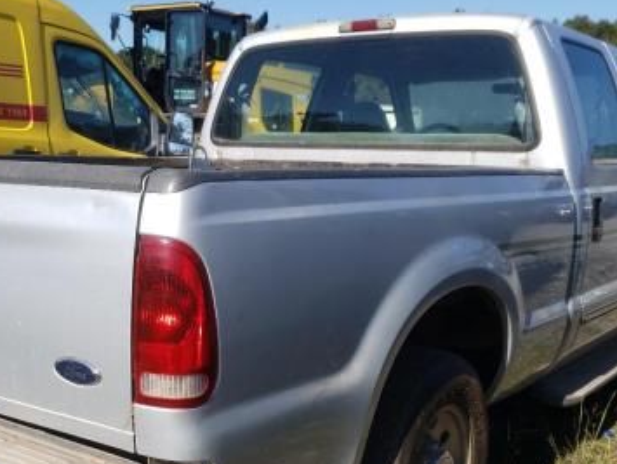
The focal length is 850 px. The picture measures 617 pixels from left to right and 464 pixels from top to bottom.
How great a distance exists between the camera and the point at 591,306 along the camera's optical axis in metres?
3.83

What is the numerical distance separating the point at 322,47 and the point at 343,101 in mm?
278

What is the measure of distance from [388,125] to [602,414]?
2059 millimetres

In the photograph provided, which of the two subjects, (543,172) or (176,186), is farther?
(543,172)

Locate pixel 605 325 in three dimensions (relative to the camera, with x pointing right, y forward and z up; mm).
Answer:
(1414, 4146, -451)

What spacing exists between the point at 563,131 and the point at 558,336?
2.73 ft

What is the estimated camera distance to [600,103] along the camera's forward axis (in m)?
4.11

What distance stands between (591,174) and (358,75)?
1.13 metres

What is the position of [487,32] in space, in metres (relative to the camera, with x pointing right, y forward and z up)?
(0.76, 3.75, 0.84)

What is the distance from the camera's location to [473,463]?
3.05 metres

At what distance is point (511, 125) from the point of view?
3668 millimetres

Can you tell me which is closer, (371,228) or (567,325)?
(371,228)

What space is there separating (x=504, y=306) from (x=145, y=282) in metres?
1.57

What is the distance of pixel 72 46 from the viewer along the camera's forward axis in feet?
21.3

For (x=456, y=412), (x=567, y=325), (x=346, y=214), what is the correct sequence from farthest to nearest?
1. (x=567, y=325)
2. (x=456, y=412)
3. (x=346, y=214)

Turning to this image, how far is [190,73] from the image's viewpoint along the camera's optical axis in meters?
14.8

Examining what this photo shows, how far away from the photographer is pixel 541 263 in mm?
3253

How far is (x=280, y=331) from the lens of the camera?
80.4 inches

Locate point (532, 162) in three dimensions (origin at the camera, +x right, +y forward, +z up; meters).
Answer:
(0.91, 3.57, 0.28)

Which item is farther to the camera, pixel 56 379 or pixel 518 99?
pixel 518 99

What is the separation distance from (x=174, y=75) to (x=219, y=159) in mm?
10900

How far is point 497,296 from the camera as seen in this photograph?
2966 mm

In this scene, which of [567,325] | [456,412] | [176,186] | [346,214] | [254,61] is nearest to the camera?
[176,186]
